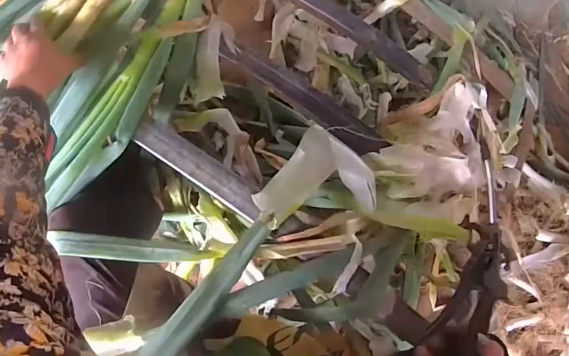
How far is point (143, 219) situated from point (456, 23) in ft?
2.355

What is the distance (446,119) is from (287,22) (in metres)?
0.502

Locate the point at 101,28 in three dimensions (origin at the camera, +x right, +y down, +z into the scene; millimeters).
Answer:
(-232, -211, 460)

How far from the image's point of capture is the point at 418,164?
1.734ft

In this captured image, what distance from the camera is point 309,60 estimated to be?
0.929 meters

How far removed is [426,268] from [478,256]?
21.76 inches

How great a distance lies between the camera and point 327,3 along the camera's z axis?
24.05 inches

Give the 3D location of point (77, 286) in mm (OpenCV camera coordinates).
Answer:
(-240, 127, 399)

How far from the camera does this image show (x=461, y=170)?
525mm

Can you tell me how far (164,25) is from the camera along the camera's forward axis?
0.496 meters

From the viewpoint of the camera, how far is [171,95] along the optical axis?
55.4cm

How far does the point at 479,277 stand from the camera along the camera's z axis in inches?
14.72

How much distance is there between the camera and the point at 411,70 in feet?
2.043

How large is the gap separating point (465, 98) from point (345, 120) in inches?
9.33

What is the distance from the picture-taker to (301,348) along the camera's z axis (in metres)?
0.609

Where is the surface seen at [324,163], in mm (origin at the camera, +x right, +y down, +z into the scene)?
(55, -21, 536)
